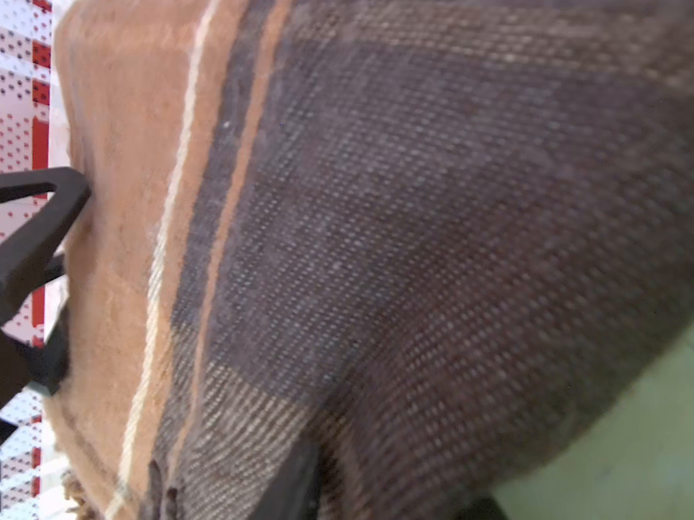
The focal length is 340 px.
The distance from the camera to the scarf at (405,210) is 0.071 m.
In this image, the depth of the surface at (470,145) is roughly 0.063 m.
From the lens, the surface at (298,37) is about 0.083 m away.
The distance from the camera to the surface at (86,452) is 0.179 m.
